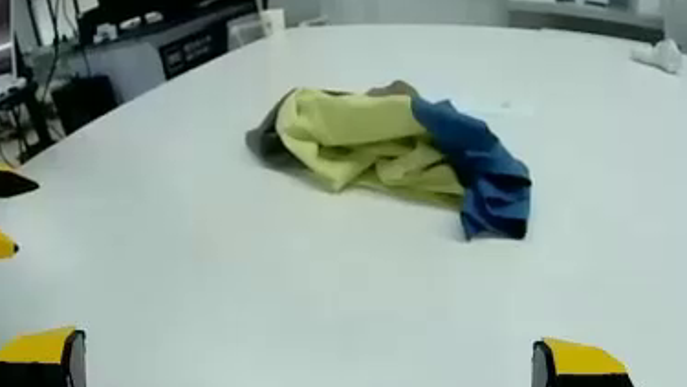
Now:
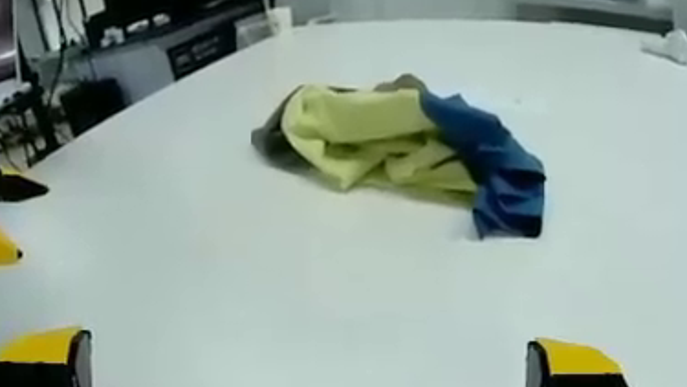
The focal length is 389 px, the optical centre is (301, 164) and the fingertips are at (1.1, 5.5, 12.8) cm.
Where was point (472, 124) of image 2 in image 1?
[461, 129]
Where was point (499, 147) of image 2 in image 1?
[486, 153]
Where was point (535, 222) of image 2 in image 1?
[521, 225]
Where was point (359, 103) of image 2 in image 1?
[353, 107]
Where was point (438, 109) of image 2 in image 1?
[429, 114]
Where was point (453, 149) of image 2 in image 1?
[442, 153]
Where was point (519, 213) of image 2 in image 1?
[505, 216]
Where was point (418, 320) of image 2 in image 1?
[409, 317]
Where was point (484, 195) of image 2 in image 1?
[471, 198]
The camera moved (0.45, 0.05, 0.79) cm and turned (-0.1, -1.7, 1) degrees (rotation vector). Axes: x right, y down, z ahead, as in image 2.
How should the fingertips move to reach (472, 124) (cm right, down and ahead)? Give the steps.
In image 1: (461, 129)
Lens distortion: small
Corrected for the turn = (461, 129) rotated by (0.1, 1.7, -1) degrees = (474, 125)
Parallax in x = 474 − 472 = 2 px, too small to triangulate
Depth by eye ≈ 27.3 cm
Right of the camera ≈ 12.9 cm
Down from the camera ≈ -3.0 cm
From the fingertips = (right, down, depth) − fingertips = (12.9, -3.0, 27.3) − (1.1, 5.5, 12.8) = (11.8, -8.5, 14.5) cm
Between the fingers? no
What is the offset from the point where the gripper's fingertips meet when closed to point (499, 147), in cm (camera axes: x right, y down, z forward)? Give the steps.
In image 1: (486, 153)
Lens distortion: too large to triangulate
Depth by eye ≈ 27.9 cm
Right of the camera ≈ 15.6 cm
Down from the camera ≈ -1.3 cm
From the fingertips = (right, down, depth) − fingertips = (15.6, -1.3, 27.9) − (1.1, 5.5, 12.8) = (14.5, -6.8, 15.1) cm
Between the fingers? no
